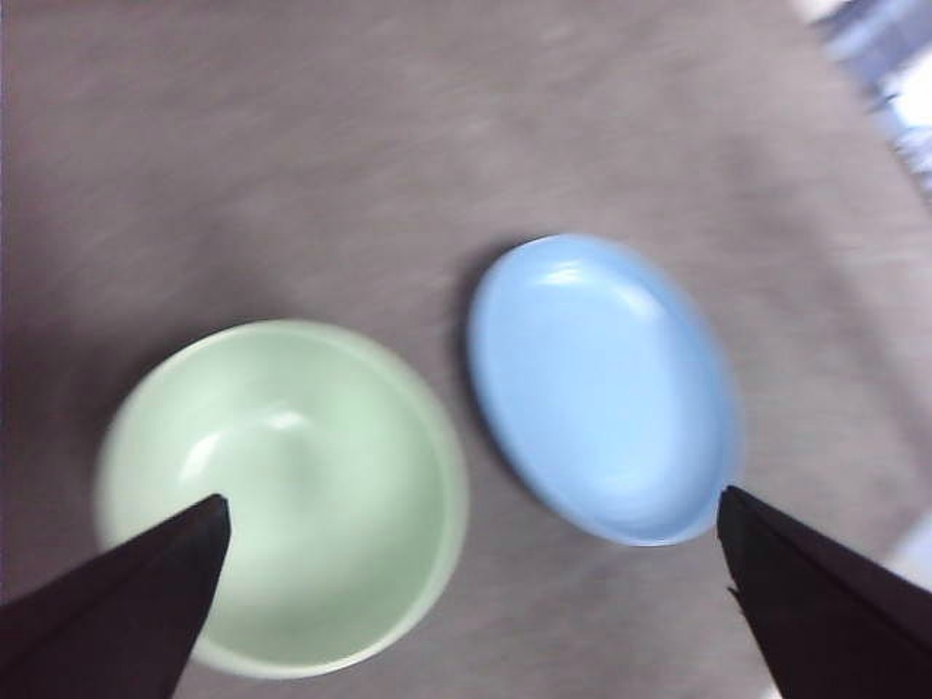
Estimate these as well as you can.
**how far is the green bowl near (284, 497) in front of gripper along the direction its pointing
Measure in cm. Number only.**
16.1

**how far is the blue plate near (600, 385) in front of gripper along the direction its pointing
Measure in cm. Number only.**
28.8

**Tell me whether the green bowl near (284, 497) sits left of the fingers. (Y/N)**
Y

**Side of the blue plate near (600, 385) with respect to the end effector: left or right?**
right

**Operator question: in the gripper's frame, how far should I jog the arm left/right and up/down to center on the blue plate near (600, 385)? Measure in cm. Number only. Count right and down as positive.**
7.9, 10.0

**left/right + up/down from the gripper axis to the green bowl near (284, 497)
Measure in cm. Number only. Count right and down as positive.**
-9.1, 10.2

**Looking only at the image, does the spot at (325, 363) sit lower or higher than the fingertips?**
higher

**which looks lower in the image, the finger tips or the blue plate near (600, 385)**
the finger tips

